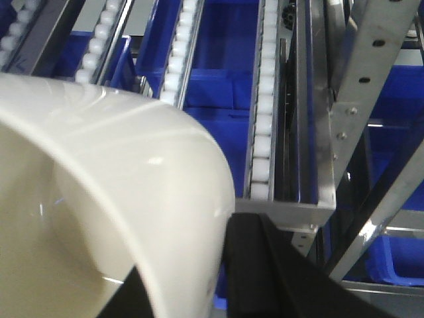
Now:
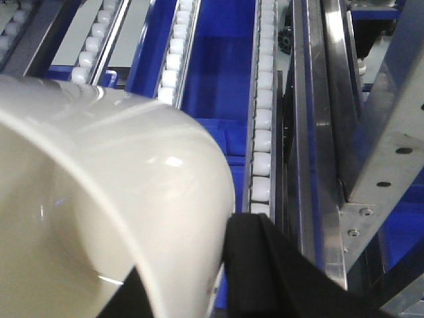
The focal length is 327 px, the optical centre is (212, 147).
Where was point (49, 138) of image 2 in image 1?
on the gripper
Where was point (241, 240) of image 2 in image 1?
on the gripper
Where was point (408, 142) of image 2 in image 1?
[381, 34]
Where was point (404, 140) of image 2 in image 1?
[378, 32]
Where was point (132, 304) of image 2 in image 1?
on the gripper
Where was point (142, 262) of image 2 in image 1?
on the gripper
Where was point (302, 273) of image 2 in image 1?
on the gripper
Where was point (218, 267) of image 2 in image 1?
moved
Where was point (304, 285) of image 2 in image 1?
on the gripper
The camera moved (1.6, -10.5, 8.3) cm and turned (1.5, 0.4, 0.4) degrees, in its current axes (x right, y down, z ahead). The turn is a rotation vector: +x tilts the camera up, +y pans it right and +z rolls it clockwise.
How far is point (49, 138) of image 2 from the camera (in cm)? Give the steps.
Same point in image 1: it moves with the camera, so can't triangulate
Depth ≈ 6.7 cm
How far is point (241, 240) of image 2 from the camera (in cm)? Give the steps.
Same point in image 1: it moves with the camera, so can't triangulate
Depth ≈ 9.4 cm
